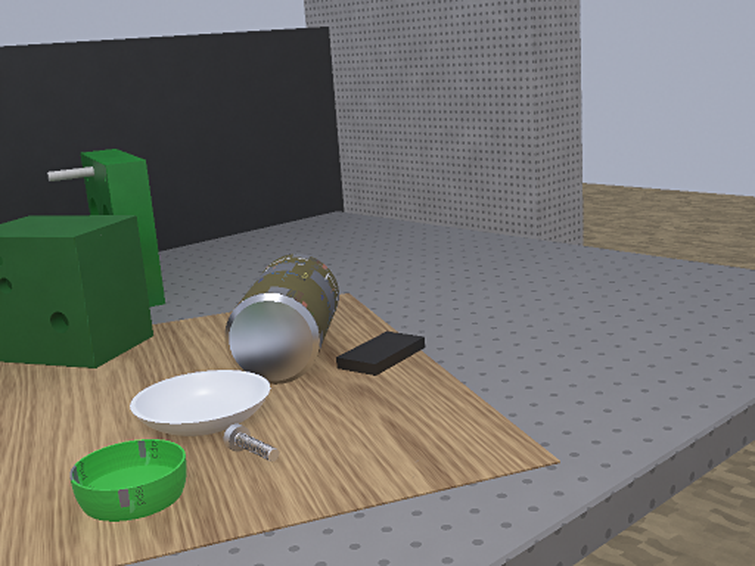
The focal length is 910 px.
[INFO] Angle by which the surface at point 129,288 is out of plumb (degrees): 0°
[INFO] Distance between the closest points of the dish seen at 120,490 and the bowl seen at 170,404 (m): 0.023 metres
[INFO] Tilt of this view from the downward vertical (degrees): 75°
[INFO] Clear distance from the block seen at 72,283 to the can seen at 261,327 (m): 0.095 metres
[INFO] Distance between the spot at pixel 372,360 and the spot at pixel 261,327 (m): 0.082 metres
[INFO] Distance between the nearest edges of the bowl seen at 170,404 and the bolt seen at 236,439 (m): 0.007 metres
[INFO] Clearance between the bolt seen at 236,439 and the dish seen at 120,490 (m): 0.033 metres
